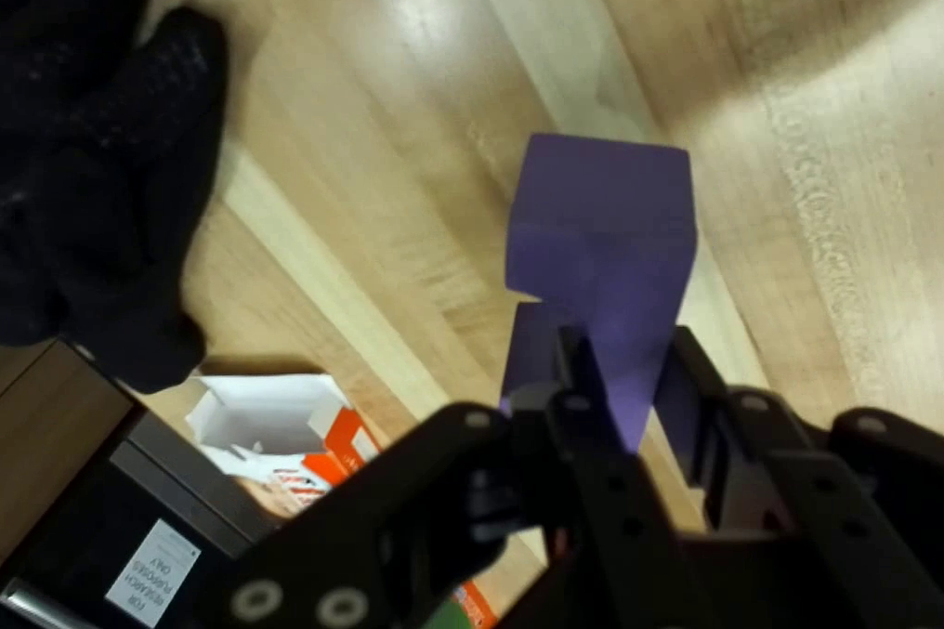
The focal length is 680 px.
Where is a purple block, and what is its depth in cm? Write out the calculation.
Location: (603, 196)
Opposite edges: (506, 267), (681, 302)
Apparent size = sqrt((681 - 506)^2 + (302 - 267)^2) = 178 px
True size: about 3.9 cm
Depth = focal length * true size / apparent size = 680 * 3.9 / 178 = 14.9 cm
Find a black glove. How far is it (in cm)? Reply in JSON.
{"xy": [85, 177], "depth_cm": 18.7}
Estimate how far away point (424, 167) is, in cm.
21.9
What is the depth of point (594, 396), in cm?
13.0
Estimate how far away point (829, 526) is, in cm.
8.8
